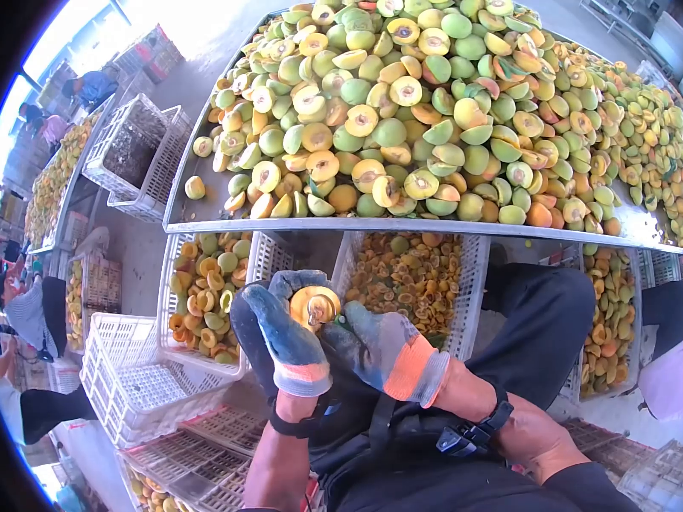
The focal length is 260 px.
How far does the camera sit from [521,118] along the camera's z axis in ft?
1.297

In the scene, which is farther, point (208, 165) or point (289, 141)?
point (208, 165)

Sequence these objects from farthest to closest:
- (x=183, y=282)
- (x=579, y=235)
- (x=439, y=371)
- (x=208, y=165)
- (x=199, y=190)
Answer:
(x=183, y=282) → (x=208, y=165) → (x=199, y=190) → (x=579, y=235) → (x=439, y=371)

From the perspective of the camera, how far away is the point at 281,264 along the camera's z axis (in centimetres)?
84.9

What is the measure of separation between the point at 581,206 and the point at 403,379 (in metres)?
0.529

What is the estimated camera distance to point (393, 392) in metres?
0.236

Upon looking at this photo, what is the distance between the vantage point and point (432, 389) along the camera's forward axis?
0.747ft

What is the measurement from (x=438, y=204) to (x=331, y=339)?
32.6 centimetres

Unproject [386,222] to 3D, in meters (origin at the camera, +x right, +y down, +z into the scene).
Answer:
(0.080, -0.059, 0.458)

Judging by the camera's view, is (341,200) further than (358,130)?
Yes

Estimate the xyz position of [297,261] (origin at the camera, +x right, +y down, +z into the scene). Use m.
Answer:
(-0.158, 0.021, 0.937)

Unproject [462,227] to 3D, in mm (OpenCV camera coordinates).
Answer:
(215, -52, 435)

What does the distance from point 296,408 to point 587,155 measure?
76.2cm

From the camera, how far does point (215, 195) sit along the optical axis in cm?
60.4

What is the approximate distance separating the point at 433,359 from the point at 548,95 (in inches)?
24.85

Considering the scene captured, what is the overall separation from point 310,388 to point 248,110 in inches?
25.85

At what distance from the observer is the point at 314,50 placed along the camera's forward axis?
0.417m

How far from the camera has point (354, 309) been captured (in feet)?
0.898

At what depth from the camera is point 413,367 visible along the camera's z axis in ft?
0.771

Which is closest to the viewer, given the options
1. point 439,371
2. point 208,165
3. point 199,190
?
point 439,371

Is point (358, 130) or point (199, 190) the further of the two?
point (199, 190)

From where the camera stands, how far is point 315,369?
0.763 ft

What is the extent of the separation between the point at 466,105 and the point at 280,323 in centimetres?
45.4
